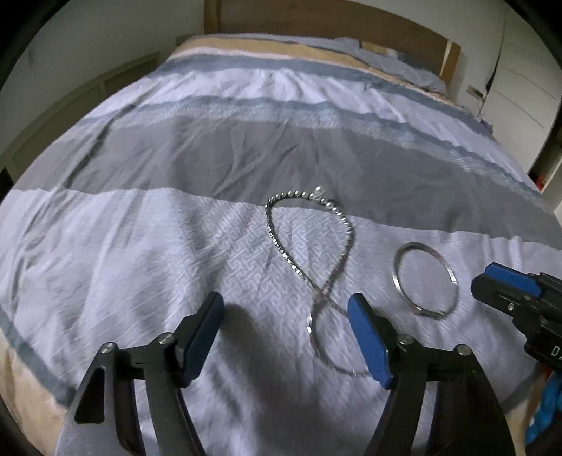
Of the point at (146, 179) and the point at (324, 67), the lower depth value goes to the point at (146, 179).
Weighing the point at (289, 151) against the point at (369, 199) for camera distance, the nearer is the point at (369, 199).
The point at (225, 153) appears at a camera distance of 8.2 inches.
